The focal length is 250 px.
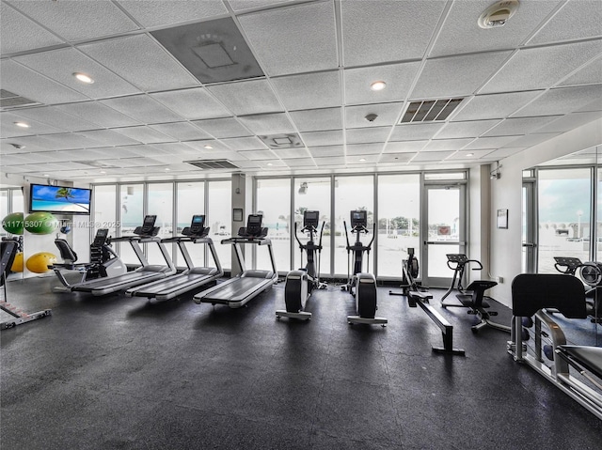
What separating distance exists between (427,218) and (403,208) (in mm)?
652

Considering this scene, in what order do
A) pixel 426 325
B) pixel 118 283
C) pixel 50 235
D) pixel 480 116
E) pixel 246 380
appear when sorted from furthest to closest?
pixel 50 235, pixel 118 283, pixel 426 325, pixel 480 116, pixel 246 380

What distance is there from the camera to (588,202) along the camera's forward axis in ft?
10.6

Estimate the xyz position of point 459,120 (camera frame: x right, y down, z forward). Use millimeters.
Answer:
(2157, -1421, 3352)

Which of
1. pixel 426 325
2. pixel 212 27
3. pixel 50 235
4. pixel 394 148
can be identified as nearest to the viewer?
pixel 212 27

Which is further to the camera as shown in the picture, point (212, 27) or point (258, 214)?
point (258, 214)

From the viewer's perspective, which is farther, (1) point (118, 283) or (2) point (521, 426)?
(1) point (118, 283)

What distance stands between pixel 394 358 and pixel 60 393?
337 cm

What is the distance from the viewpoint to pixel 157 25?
5.90 feet

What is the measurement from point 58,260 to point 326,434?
945 centimetres

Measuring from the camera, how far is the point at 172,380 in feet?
8.07

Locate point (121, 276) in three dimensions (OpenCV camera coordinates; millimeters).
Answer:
(-4525, 1307, 6219)

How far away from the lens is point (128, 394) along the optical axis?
2256mm

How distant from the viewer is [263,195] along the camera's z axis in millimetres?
7375

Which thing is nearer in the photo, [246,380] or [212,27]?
[212,27]

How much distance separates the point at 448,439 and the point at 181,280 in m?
5.63

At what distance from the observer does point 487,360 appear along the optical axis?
285 centimetres

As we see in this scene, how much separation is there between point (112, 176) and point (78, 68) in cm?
640

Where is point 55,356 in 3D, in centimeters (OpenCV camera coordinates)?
(-288, 154, 288)

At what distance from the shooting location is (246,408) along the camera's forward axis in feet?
6.85

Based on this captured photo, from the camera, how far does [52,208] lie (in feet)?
23.0

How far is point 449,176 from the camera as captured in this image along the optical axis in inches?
247

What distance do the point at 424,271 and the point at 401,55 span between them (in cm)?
555
